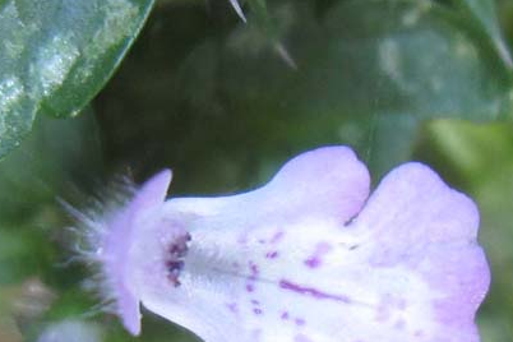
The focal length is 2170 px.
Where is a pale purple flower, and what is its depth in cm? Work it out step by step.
Location: (313, 292)
Endpoints: (91, 235), (477, 334)
Size in pixels = √((477 − 91)² + (334 − 235)²) = 398 px
Real size ≈ 1.1 cm
Depth = focal length × real size ÷ size in pixels = 2170 × 1.1 ÷ 398 = 6.0 cm
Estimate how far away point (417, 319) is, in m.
0.06
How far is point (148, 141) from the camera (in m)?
0.07
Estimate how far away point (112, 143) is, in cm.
7.1
